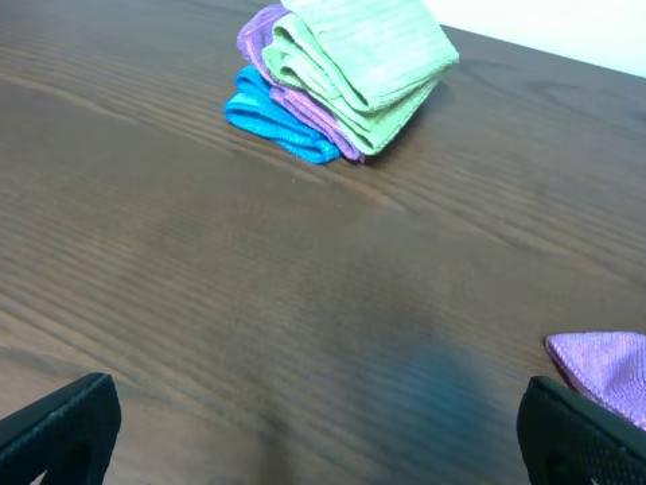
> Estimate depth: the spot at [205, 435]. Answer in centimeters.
Estimated at 20.0 cm.
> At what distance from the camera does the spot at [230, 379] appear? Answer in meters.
0.218 m or so.
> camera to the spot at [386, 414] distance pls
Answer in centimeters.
21.6 cm from the camera.
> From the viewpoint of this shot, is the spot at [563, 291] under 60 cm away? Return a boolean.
true
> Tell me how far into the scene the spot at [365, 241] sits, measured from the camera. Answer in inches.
Estimated at 11.3 in.
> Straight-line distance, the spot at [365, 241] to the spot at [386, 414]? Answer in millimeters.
That's roughly 112 mm.
